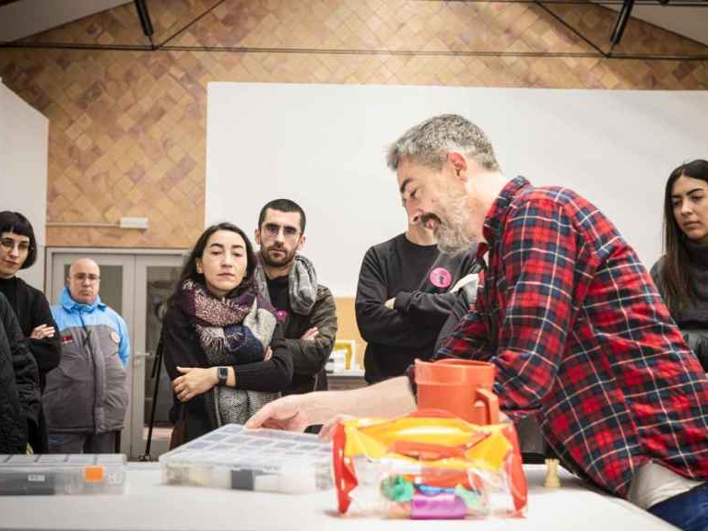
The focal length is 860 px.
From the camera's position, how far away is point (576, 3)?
7.70m

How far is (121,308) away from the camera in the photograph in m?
7.48

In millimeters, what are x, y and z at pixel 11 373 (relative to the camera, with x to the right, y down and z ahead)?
(-1142, 361, 2846)

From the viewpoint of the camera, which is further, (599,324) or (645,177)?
(645,177)

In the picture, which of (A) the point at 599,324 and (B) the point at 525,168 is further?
(B) the point at 525,168

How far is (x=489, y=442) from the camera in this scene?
991mm

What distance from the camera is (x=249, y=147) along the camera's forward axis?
5883mm

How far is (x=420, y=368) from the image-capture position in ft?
3.72

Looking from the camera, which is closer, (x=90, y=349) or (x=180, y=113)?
(x=90, y=349)

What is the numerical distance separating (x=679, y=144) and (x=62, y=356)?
13.9 feet

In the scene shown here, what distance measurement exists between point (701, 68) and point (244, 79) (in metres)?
4.06

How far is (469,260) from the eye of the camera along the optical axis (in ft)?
11.0

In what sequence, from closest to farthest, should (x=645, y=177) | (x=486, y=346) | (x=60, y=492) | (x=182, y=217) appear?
(x=60, y=492), (x=486, y=346), (x=645, y=177), (x=182, y=217)

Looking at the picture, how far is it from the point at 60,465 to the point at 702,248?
194 cm

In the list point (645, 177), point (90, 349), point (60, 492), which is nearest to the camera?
point (60, 492)

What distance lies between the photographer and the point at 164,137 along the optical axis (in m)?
7.46

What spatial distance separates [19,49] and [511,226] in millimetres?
7351

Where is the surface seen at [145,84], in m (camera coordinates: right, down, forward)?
(-1.85, -1.60, 7.56)

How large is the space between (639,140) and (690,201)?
11.9 feet

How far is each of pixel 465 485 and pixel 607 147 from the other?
5270 millimetres

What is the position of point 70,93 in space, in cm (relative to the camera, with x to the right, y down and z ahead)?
(-250, -151, 753)

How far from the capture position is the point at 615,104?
5920 mm

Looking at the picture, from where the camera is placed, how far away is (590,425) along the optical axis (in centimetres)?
128
